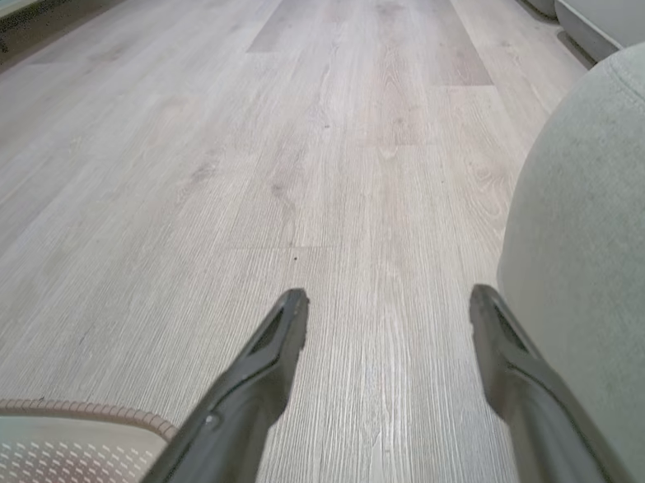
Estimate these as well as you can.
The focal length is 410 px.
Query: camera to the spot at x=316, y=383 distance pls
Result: 49.4 cm
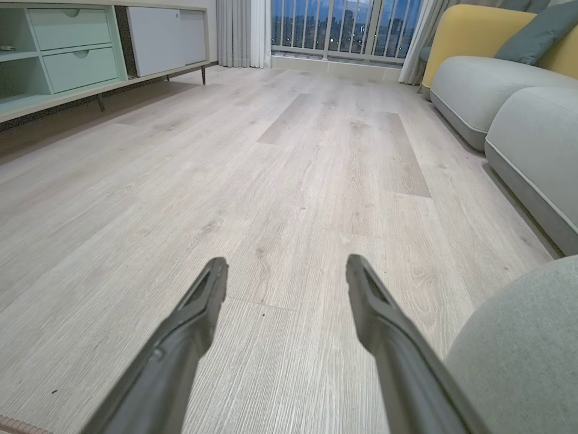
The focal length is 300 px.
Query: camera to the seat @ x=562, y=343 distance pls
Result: 21.7 cm
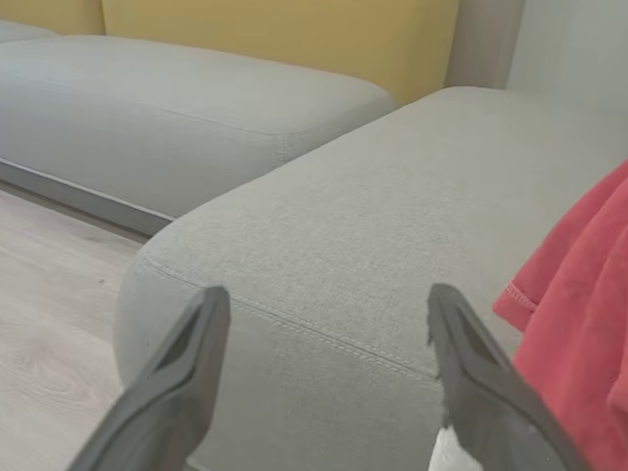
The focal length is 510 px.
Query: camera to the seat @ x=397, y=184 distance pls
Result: 64.6 cm
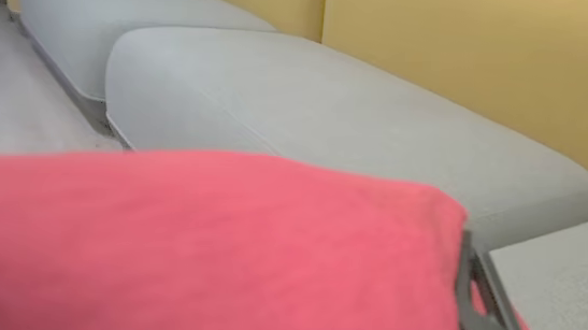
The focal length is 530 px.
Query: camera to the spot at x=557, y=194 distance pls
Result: 76.6 cm
